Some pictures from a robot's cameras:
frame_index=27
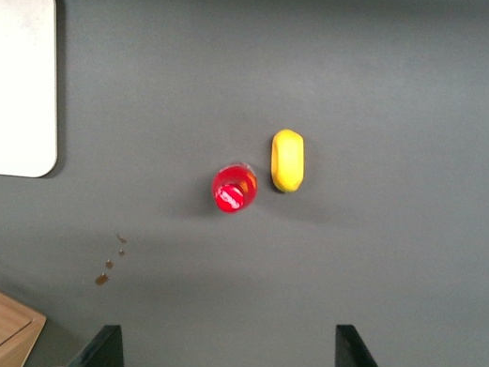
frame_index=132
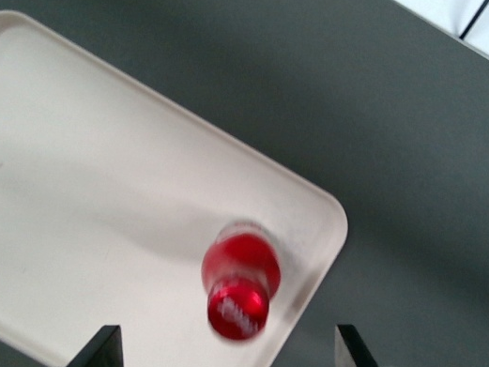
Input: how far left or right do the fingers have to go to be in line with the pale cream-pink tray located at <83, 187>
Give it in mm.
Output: Approximately 144 mm to the left.
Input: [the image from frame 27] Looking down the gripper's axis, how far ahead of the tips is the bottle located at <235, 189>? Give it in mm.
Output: 195 mm from the fingertips.
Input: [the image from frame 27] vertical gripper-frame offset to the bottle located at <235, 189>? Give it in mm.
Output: 46 mm up in the tool frame.
